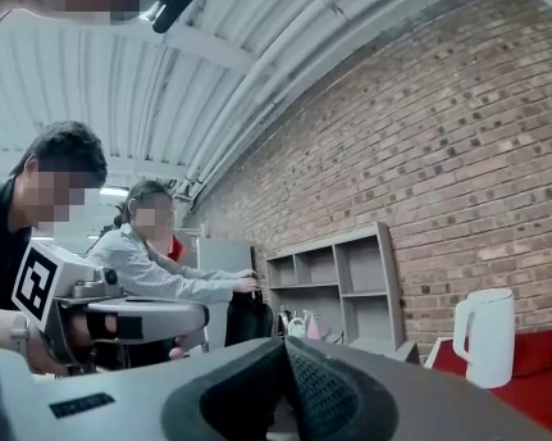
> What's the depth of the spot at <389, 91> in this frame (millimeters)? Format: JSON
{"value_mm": 914}
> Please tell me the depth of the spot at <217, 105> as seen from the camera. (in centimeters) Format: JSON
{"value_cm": 189.0}
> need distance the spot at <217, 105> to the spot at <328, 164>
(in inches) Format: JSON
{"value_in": 56.7}
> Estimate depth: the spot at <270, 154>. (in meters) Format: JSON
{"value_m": 1.740}
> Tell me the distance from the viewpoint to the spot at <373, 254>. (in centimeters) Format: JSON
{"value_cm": 93.0}
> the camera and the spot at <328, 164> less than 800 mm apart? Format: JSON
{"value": false}
